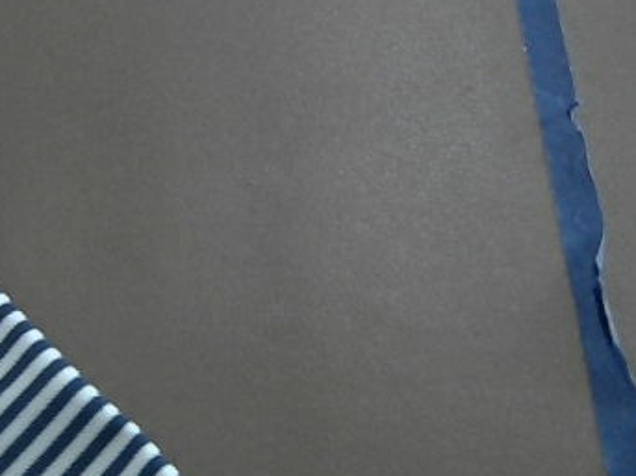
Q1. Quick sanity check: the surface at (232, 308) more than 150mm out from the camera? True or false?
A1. True

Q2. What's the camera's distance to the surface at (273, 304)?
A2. 196mm

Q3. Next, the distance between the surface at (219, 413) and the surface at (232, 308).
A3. 24mm

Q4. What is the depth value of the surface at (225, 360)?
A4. 191mm

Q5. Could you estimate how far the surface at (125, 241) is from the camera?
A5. 202mm

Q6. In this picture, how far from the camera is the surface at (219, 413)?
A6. 187mm

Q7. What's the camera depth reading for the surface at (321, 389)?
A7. 189mm

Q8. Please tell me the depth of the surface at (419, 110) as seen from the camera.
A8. 215mm

